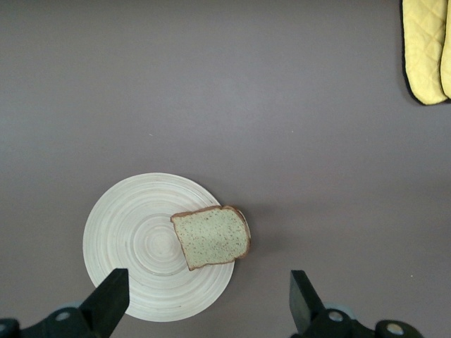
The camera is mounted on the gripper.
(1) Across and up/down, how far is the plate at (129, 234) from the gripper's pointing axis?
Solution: Left 192 millimeters, then down 99 millimeters.
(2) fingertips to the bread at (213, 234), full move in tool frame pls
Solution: Left 16 millimeters, then down 83 millimeters, then forward 338 millimeters.
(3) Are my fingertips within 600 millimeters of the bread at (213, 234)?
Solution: Yes.
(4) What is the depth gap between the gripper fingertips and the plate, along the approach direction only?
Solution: 386 millimeters.
